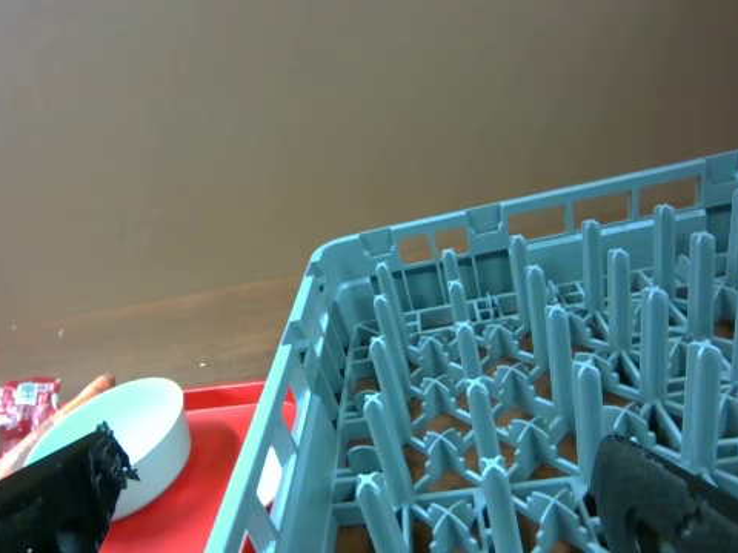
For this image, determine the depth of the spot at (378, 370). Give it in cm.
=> 30.5 cm
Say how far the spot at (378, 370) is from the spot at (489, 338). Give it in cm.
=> 11.2 cm
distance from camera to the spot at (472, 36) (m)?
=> 0.518 m
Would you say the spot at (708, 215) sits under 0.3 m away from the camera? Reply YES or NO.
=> NO
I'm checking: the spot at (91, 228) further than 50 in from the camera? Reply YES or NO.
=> NO
